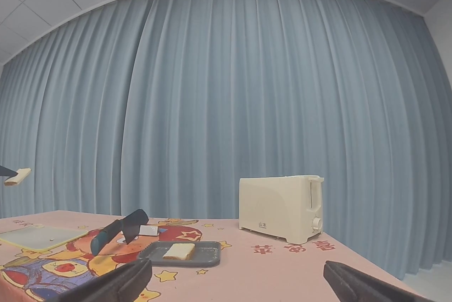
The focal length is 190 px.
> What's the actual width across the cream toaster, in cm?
Looks like 14.5 cm.
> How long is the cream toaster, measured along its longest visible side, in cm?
I'd put the cream toaster at 23.1 cm.
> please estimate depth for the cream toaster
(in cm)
The depth is 42.7 cm.
